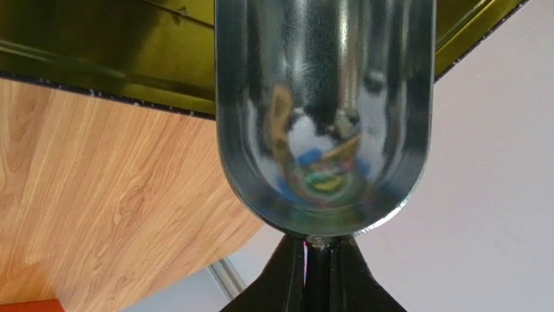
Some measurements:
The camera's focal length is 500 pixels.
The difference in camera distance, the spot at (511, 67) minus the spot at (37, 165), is 222 mm.
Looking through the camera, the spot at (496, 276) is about 558 mm away.
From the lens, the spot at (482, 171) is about 542 mm away.
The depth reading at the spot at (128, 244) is 487 mm.
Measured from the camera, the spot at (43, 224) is 339 mm away.
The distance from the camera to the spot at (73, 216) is 357 mm.
